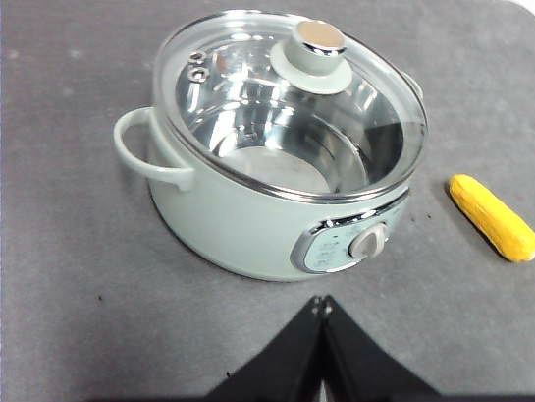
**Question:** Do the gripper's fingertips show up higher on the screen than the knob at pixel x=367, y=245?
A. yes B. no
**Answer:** B

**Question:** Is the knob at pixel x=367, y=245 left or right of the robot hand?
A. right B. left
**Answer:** A

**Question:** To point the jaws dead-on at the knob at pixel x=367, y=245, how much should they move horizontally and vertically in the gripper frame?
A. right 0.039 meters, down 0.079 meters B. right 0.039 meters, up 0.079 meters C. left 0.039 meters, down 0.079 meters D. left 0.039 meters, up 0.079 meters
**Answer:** A

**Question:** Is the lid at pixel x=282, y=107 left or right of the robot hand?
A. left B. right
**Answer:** A

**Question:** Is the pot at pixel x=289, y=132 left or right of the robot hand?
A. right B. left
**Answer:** B

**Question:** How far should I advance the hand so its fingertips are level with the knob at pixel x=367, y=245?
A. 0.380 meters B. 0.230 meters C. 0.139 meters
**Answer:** B

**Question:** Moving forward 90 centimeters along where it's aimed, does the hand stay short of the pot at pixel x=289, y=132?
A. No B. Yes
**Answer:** A

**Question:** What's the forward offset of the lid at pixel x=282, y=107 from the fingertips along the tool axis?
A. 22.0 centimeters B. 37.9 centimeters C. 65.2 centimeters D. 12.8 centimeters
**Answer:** B

